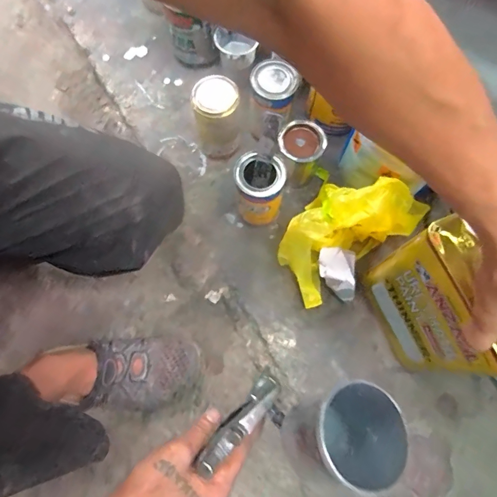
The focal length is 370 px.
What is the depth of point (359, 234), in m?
0.517
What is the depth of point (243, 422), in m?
0.334
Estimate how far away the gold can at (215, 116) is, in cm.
62.6
